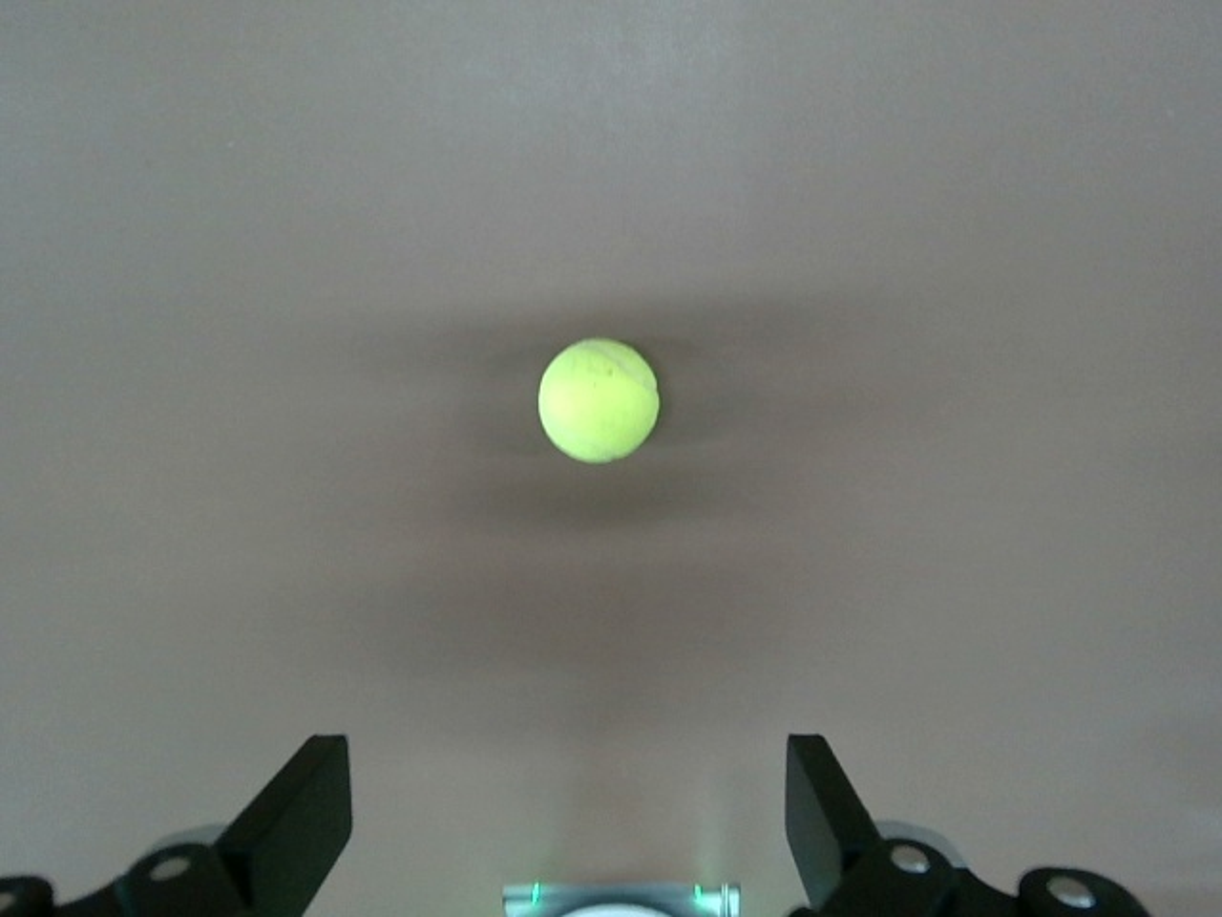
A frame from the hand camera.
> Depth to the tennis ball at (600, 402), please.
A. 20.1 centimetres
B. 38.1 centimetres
B. 38.1 centimetres
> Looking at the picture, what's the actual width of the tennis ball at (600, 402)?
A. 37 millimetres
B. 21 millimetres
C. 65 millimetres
C. 65 millimetres
